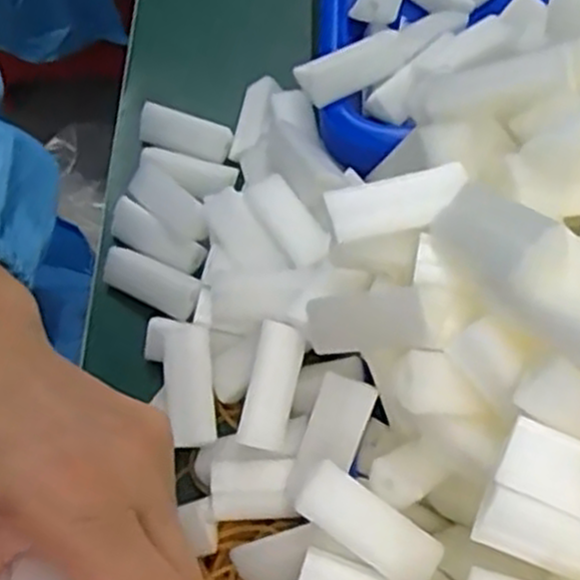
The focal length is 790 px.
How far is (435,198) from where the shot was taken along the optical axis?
243 millimetres

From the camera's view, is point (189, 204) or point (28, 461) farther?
point (189, 204)

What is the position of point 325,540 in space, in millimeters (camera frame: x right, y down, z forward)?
(11, 79, 252)

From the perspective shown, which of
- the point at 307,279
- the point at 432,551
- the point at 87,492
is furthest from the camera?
the point at 307,279

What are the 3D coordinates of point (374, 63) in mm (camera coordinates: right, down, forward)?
(36, -96, 334)

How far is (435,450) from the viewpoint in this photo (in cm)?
25.1

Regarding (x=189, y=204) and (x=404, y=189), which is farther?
(x=189, y=204)

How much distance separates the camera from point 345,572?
0.811ft

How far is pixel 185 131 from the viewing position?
38.3cm

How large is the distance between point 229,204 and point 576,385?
0.556 feet

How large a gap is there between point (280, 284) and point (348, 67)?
0.103 m

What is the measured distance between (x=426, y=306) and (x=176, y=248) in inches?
5.92

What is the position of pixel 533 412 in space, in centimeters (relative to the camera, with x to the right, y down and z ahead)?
(6.2, 3.1, 20.6)

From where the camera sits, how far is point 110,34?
111.1 centimetres

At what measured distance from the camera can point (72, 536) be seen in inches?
7.88

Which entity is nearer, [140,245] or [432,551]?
[432,551]

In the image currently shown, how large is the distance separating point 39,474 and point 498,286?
0.429 ft

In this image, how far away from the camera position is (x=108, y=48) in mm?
1128

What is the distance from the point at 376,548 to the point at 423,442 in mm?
37

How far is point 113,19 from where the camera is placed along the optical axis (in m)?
1.086

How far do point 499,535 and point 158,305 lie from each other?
18.2 centimetres

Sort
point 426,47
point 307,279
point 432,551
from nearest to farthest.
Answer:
point 432,551
point 307,279
point 426,47

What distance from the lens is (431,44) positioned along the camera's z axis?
336 millimetres
